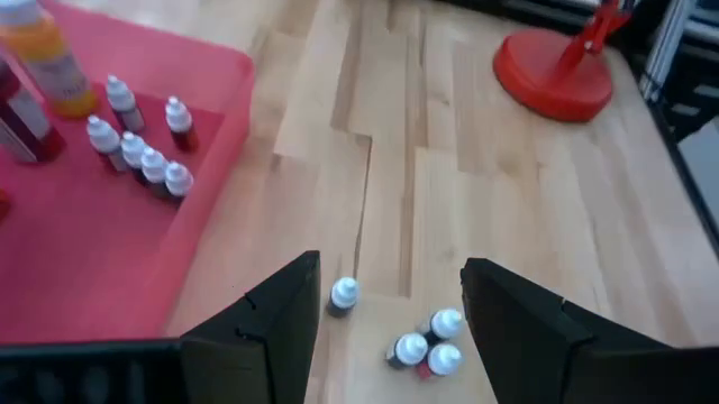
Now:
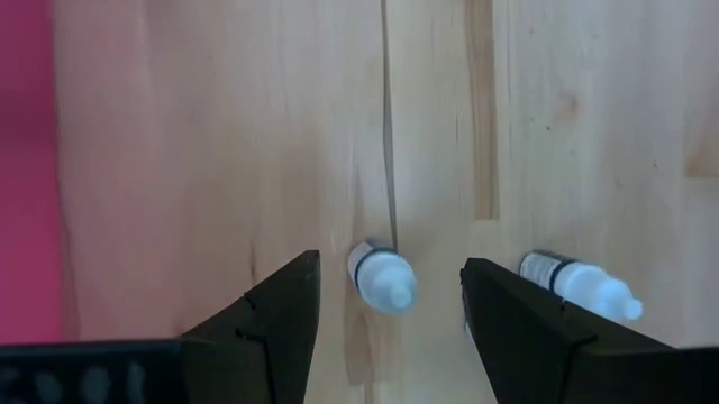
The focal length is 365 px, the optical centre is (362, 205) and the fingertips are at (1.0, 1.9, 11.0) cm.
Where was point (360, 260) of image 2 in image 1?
[334, 306]
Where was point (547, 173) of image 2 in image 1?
[437, 281]
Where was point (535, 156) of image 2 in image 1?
[431, 272]
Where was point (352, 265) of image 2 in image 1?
[330, 301]
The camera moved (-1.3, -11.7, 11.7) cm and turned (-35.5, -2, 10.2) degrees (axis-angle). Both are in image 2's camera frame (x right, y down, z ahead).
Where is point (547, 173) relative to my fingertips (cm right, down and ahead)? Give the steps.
Match in image 1: (437, 281)
Lens distortion: small
Corrected for the turn = (437, 281) rotated by (35.5, 2, -10.2) degrees = (449, 27)
Disparity in y = 27 - 173 = -146 px
Pixels from centre = 27 - 205 = -178 px
Depth = (focal length * move down - pixels from centre * move ahead) / disparity = (365 * (-11.7) - (-178) * 11.7) / (-146) = (-4270.5 - (-2082.6)) / (-146) = -2187.9 / (-146) = 15.0 cm
Right of the camera = (x - centre x) * depth / focal length = (547 - 362) * 15.0 / 365 = 7.6 cm
Down from the camera = (y - centre y) * depth / focal length = (173 - 205) * 15.0 / 365 = -1.3 cm
From the fingertips = (right, down, depth) - fingertips = (7.6, -1.3, 15.0) - (1.0, 1.9, 11.0) = (6.6, -3.2, 4.0) cm
Between the fingers? no
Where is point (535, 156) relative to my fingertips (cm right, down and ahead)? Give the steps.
Match in image 1: (431, 272)
Lens distortion: small
Corrected for the turn = (431, 272) rotated by (35.5, 2, -10.2) degrees = (442, 18)
Disparity in y = 18 - 156 = -138 px
Pixels from centre = 18 - 205 = -187 px
Depth = (focal length * move down - pixels from centre * move ahead) / disparity = (365 * (-11.7) - (-187) * 11.7) / (-138) = (-4270.5 - (-2187.9)) / (-138) = -2082.6 / (-138) = 15.1 cm
Right of the camera = (x - centre x) * depth / focal length = (535 - 362) * 15.1 / 365 = 7.2 cm
Down from the camera = (y - centre y) * depth / focal length = (156 - 205) * 15.1 / 365 = -2.0 cm
From the fingertips = (right, down, depth) - fingertips = (7.2, -2.0, 15.1) - (1.0, 1.9, 11.0) = (6.2, -3.9, 4.1) cm
Between the fingers? no
